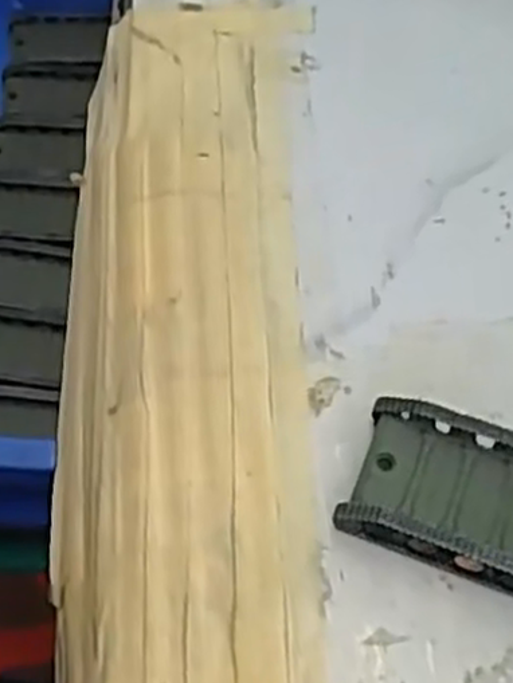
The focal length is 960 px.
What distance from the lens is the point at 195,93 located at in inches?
14.59

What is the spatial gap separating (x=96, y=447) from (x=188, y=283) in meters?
0.064

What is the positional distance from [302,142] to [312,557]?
16.3 cm

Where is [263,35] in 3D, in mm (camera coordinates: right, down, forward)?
(3, -124, 394)

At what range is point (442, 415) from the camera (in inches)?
11.40

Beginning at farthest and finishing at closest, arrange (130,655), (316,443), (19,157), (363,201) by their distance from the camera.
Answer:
(19,157)
(363,201)
(316,443)
(130,655)

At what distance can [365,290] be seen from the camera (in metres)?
0.330

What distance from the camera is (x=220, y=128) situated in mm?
360

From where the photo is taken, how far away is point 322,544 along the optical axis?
0.281m

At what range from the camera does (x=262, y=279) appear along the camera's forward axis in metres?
0.325

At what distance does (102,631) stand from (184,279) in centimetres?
11.8

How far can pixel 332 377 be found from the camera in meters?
0.312

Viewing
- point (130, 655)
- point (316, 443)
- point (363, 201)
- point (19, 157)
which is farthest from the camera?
point (19, 157)

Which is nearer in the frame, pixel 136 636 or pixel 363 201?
pixel 136 636

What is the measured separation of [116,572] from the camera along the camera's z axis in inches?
10.53

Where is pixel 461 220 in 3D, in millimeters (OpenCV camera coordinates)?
(74, -43, 351)

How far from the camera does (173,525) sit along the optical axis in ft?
0.887

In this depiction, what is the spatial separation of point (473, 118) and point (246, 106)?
0.088 meters

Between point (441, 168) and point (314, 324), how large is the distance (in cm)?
8.6

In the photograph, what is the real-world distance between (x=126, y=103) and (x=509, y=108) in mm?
149

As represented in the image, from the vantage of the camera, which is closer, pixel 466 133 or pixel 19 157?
pixel 466 133

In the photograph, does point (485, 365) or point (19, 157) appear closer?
point (485, 365)

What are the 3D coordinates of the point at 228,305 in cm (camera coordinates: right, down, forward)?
(-0.9, -1.2, 31.5)
